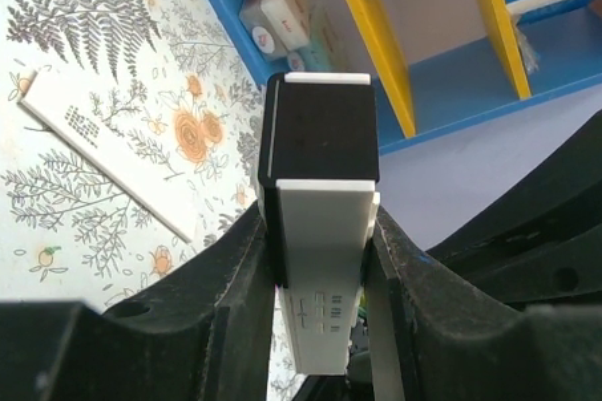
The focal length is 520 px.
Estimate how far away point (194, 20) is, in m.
0.49
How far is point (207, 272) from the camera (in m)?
0.09
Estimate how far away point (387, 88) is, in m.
0.58
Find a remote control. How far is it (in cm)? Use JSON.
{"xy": [324, 274], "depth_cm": 12.7}
